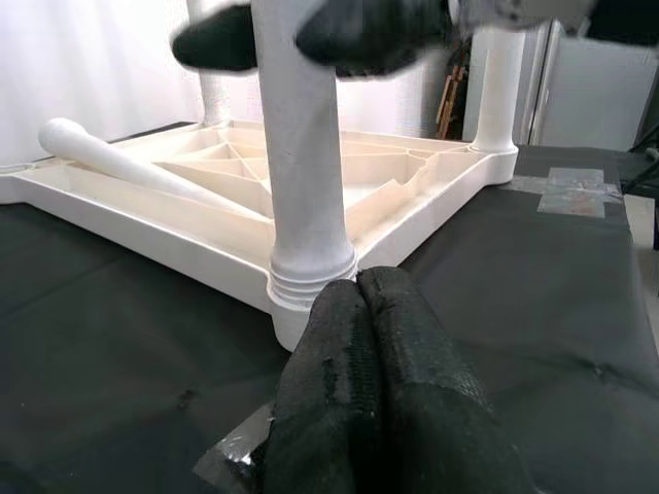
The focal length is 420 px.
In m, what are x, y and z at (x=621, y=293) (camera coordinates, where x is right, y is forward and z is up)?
(0.195, 0.285, -0.032)

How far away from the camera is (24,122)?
605 millimetres

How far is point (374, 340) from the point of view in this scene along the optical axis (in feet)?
0.229

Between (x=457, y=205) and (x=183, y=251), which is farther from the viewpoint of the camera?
(x=457, y=205)

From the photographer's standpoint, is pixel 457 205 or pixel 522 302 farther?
pixel 457 205

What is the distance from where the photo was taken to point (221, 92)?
0.617 m

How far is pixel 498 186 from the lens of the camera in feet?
1.587

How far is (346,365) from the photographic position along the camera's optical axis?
0.062 meters

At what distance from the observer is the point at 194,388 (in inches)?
8.38

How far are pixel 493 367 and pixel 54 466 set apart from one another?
0.685ft

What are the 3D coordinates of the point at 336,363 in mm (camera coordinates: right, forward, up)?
(0, 62, -17)

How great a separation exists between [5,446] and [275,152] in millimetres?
177

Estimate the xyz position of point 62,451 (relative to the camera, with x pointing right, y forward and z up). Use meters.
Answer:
(-0.119, 0.182, -0.089)

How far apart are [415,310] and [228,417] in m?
0.152

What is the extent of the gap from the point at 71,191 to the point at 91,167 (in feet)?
0.159

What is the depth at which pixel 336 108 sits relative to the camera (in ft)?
0.613

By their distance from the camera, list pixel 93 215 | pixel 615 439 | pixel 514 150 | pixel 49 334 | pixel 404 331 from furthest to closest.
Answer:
pixel 514 150 → pixel 93 215 → pixel 49 334 → pixel 615 439 → pixel 404 331

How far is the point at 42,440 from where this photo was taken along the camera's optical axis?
7.37 inches

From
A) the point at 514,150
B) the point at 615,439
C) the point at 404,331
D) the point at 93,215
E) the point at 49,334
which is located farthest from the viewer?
the point at 514,150

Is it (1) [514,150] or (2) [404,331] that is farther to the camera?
(1) [514,150]

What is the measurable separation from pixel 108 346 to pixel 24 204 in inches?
12.94

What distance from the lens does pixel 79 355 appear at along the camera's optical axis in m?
0.241
